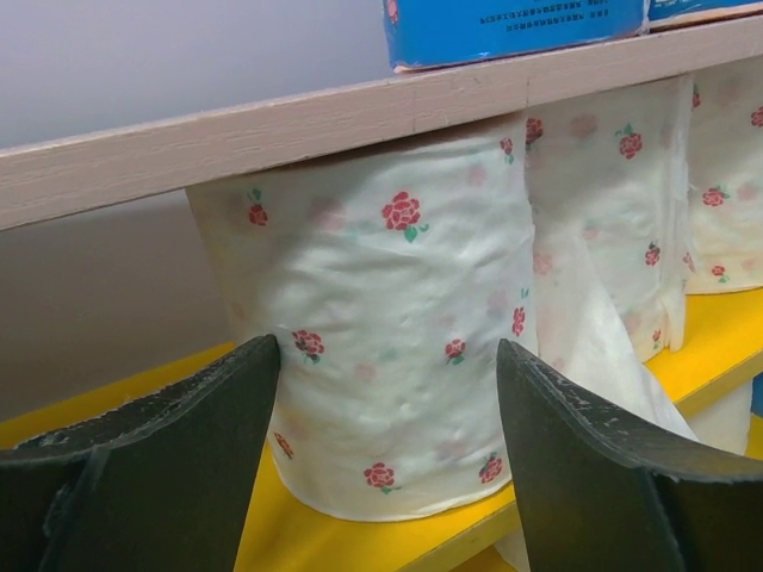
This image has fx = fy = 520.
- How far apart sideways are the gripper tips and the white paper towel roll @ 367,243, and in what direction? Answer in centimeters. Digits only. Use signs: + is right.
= -0.4
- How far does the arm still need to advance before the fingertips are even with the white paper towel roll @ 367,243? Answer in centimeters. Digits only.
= 0.9
